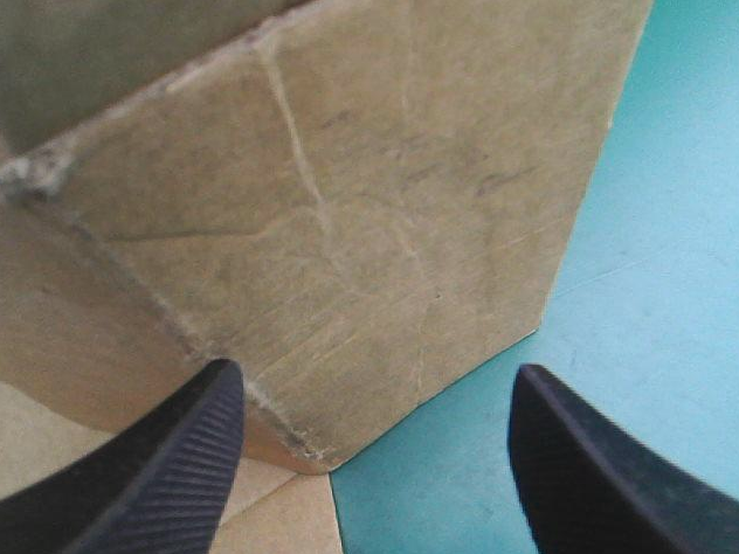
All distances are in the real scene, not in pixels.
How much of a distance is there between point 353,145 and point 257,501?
0.171m

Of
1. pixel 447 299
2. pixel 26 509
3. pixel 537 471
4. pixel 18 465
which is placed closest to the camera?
pixel 26 509

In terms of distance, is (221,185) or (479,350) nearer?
(221,185)

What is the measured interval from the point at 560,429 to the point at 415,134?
56 millimetres

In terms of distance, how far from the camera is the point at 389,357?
6.90 inches

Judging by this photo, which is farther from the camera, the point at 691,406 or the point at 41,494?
the point at 691,406

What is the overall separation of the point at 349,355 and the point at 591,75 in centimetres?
9.1

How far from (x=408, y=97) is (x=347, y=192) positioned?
0.021 meters

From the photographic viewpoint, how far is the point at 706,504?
0.074 m

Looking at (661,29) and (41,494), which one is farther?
(661,29)

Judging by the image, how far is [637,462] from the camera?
8.4cm

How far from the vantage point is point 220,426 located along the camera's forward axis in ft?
0.352

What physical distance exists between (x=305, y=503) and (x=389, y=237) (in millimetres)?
137

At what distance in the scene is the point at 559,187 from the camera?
15.4 cm

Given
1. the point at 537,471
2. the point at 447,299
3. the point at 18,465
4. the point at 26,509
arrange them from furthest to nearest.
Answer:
the point at 18,465, the point at 447,299, the point at 537,471, the point at 26,509

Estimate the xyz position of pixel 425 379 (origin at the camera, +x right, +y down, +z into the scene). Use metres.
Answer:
(0.020, 0.036, 0.206)

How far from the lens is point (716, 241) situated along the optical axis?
0.805 feet

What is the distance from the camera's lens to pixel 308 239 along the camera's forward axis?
0.111 metres

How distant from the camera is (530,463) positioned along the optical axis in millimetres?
109

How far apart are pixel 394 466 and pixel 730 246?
6.54 inches

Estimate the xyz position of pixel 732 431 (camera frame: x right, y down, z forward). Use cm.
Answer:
(13.1, 5.6, 21.4)

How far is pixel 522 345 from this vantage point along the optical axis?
9.32 inches

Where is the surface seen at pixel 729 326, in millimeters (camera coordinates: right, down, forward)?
(141, 19, 230)
